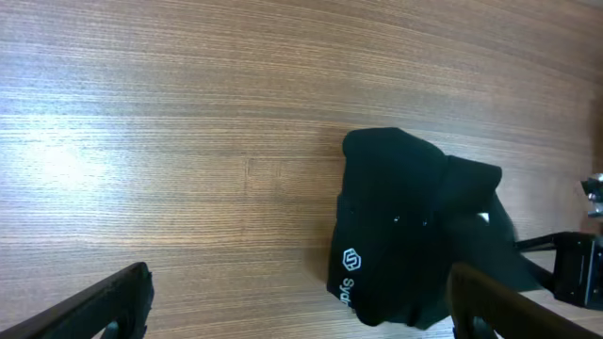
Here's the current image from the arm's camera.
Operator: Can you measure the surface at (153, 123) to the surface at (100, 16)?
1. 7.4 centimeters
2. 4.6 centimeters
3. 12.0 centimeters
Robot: 3
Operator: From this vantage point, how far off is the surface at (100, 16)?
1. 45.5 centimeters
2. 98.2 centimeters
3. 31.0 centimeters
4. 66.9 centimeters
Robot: 3
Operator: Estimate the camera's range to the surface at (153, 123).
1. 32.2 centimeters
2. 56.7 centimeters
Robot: 1
